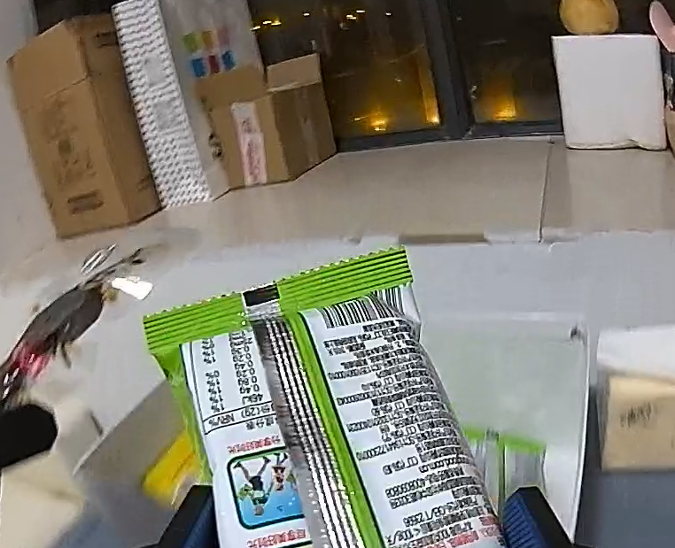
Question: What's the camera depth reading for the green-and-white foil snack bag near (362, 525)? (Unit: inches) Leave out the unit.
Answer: 3.9

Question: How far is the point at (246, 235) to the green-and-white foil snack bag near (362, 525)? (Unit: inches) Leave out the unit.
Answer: 22.7

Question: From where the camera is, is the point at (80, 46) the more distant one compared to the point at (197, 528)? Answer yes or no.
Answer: yes

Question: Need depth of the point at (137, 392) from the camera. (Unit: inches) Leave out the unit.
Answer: 31.2

